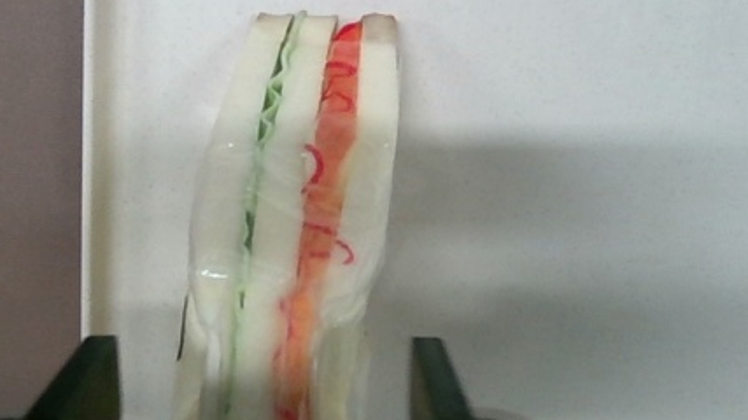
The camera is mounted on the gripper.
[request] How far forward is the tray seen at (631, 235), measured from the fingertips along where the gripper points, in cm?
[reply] 7.1
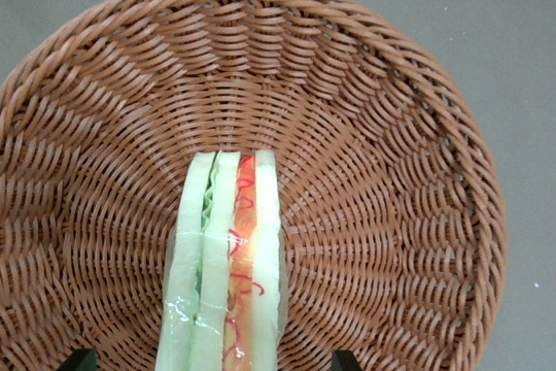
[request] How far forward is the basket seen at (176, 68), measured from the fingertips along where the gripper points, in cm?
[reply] 9.2
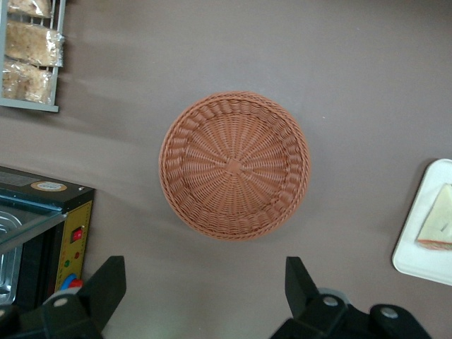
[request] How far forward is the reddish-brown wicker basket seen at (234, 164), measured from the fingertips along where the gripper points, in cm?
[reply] 41.4
